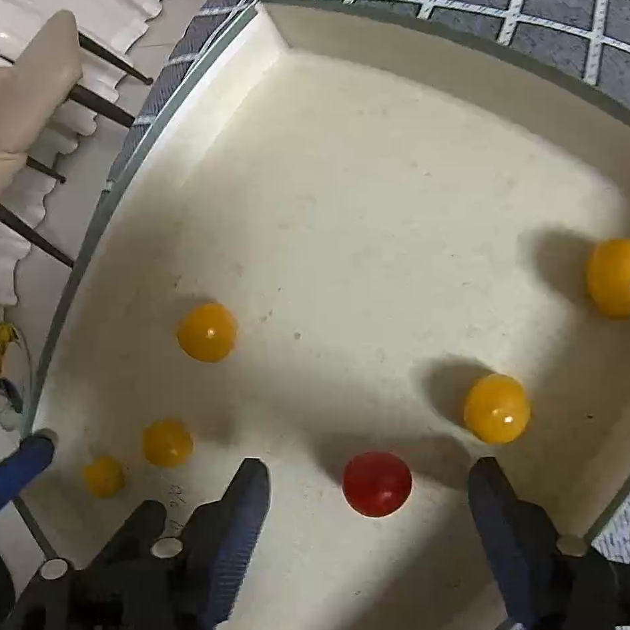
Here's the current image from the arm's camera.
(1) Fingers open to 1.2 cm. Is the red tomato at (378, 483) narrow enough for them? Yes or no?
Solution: No.
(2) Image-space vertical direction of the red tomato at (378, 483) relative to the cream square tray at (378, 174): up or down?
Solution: Down.
